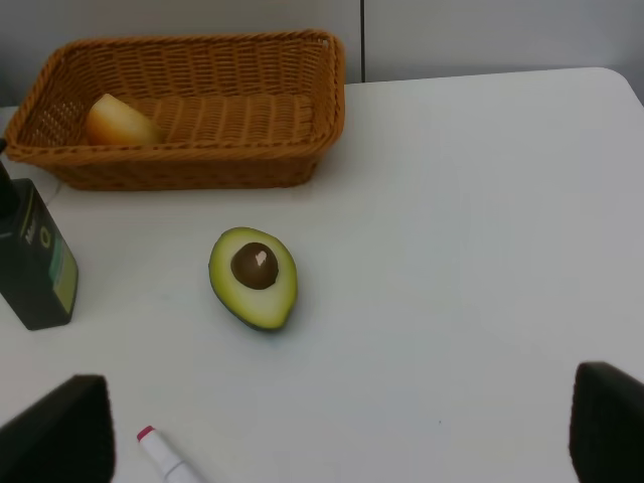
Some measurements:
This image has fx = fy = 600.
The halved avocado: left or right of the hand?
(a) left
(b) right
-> a
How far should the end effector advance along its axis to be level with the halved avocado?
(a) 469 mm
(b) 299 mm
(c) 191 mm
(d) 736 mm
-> b
